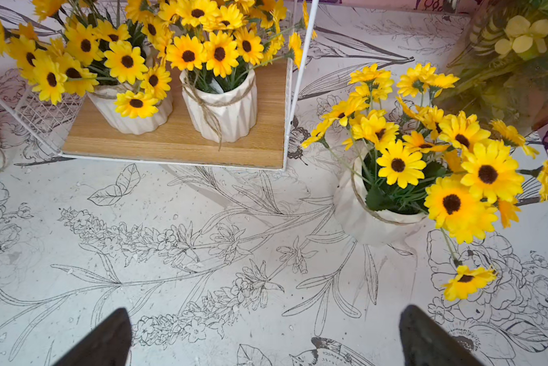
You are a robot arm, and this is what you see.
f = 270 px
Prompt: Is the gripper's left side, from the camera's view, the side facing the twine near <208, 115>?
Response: Yes.

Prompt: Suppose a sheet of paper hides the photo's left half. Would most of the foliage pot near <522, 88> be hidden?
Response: No.

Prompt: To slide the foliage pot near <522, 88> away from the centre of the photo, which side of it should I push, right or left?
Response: Left.

